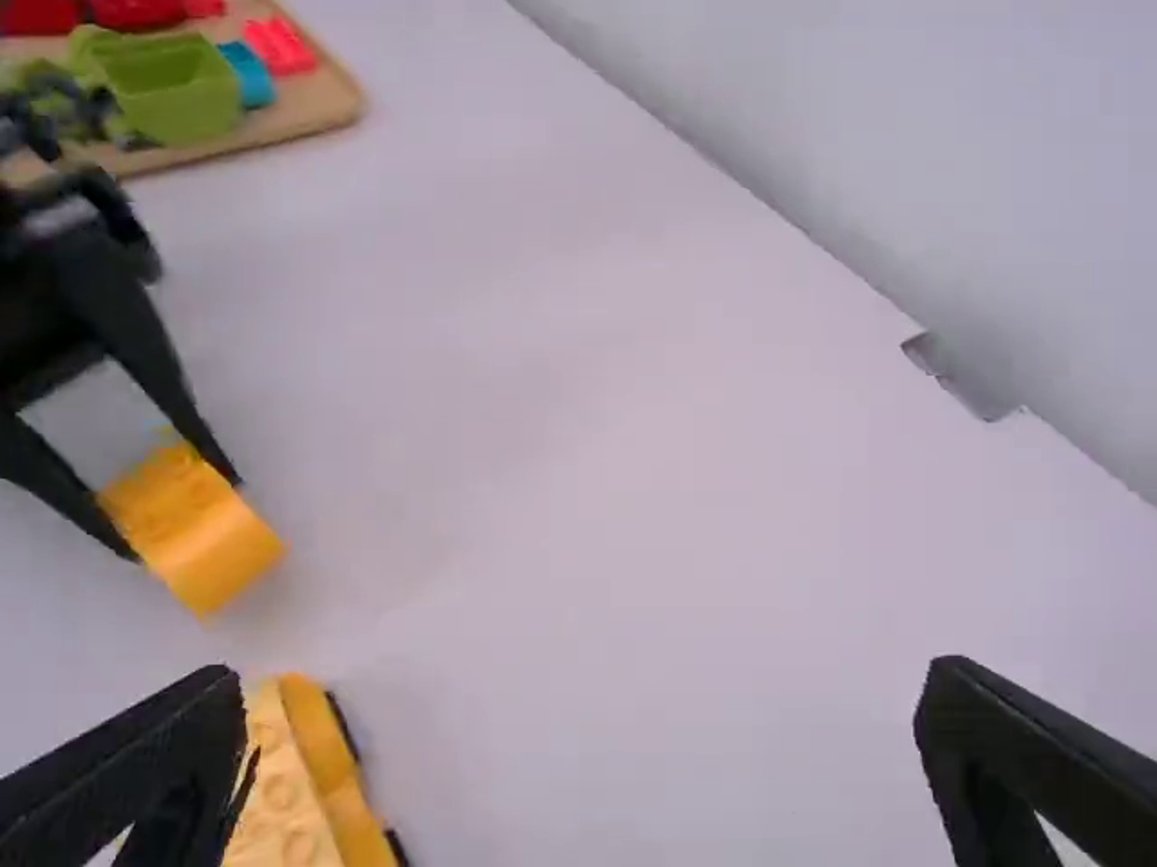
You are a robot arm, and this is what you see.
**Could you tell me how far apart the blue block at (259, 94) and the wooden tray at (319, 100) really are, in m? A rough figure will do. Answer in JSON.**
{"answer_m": 0.04}

